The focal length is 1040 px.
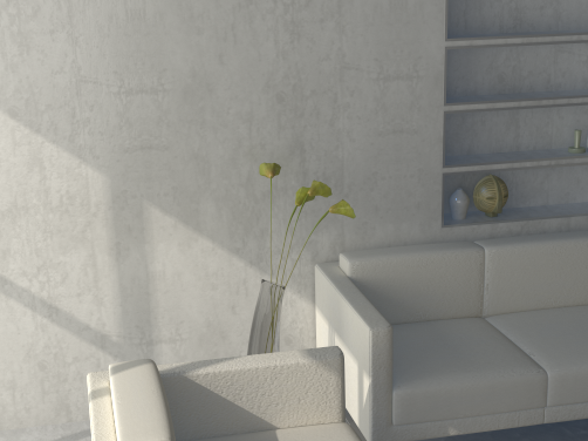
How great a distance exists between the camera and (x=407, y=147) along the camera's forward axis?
4215 millimetres

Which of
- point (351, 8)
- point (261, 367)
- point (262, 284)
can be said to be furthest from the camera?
point (351, 8)

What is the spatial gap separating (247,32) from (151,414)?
1.77 meters

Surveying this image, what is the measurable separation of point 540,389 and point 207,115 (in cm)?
161

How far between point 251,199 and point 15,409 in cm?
126

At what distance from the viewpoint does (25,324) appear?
13.3ft

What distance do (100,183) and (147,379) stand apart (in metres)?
1.25

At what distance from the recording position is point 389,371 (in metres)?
3.52

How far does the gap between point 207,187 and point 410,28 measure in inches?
39.3

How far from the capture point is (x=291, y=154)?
412 cm

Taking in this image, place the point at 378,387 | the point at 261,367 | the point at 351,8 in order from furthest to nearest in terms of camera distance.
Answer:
the point at 351,8
the point at 378,387
the point at 261,367

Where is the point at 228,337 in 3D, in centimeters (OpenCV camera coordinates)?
(-27, 48, 425)

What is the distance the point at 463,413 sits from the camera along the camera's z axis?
3594 mm

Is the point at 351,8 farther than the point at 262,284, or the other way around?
the point at 351,8

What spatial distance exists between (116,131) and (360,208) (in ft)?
3.34

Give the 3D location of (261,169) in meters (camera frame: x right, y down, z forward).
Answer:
(-0.12, -0.19, 3.92)

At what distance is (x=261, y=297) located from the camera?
376 centimetres

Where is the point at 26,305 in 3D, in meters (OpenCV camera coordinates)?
(-1.04, 0.33, 4.03)

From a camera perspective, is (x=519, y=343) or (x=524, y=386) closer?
(x=524, y=386)

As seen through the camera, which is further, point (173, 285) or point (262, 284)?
point (173, 285)

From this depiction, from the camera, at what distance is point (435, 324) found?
13.4 feet

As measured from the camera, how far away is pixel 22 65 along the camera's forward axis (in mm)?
3827

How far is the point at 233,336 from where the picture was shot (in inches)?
167
